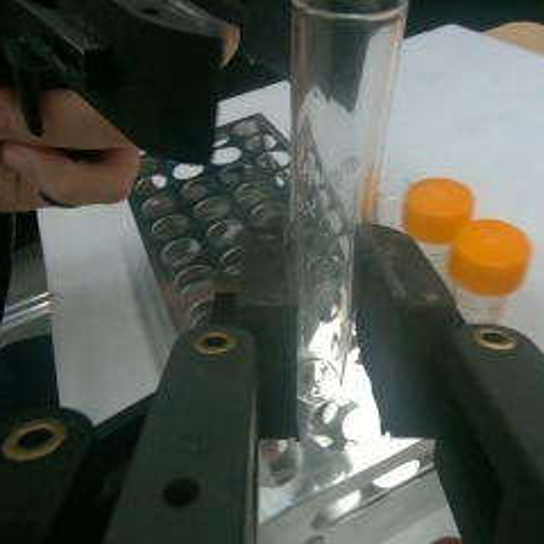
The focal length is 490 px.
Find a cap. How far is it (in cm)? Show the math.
Location: (488, 264)
Endpoints: (480, 294), (499, 221)
Size in pixels = sqrt((499 - 480)^2 + (294 - 221)^2) = 75 px
Real size: about 2.1 cm
Depth = focal length * real size / size in pixels = 490 * 2.1 / 75 = 13.7 cm
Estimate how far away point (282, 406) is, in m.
0.081
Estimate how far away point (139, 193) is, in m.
0.280
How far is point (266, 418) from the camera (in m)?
0.081
